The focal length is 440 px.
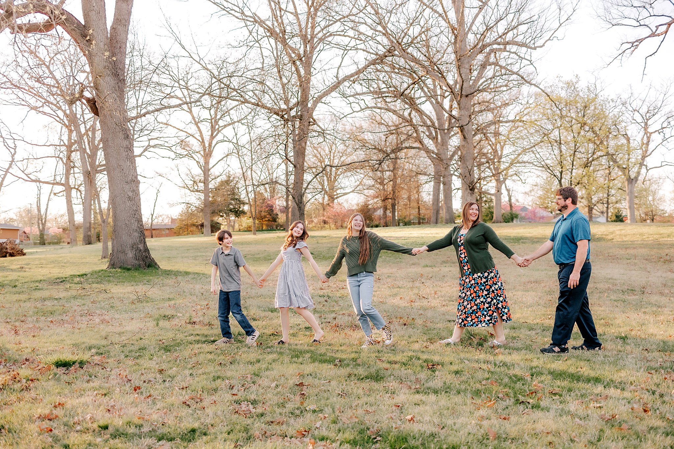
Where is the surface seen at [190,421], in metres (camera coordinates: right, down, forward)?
(-1.25, 1.68, 3.77)

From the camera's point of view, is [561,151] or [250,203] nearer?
[561,151]

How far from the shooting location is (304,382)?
15.4ft

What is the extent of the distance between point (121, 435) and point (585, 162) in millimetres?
31215

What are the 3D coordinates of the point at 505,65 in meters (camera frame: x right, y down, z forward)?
(5.71, -5.36, 14.94)

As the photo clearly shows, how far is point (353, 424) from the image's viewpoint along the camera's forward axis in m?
3.69

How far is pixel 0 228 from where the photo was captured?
46469mm

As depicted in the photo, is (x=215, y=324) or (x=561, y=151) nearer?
(x=215, y=324)

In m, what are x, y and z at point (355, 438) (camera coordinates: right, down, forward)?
(0.15, 1.67, 3.45)

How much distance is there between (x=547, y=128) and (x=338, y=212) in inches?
1033

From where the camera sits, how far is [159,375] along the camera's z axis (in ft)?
16.5

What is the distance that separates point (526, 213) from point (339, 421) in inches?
2783

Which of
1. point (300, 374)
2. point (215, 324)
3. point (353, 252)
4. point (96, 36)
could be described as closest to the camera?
point (300, 374)

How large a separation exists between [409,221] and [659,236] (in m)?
29.6

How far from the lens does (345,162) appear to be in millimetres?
41219

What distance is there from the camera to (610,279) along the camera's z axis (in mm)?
12398

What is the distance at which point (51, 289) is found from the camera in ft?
38.3

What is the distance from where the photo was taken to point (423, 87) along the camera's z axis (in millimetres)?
15562

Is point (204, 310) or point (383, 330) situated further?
point (204, 310)

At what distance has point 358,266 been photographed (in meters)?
6.27

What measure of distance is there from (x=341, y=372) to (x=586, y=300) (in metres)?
3.52

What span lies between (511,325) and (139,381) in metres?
5.75

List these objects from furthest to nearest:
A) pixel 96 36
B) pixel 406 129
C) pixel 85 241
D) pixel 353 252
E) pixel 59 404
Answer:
pixel 85 241 > pixel 406 129 > pixel 96 36 > pixel 353 252 > pixel 59 404
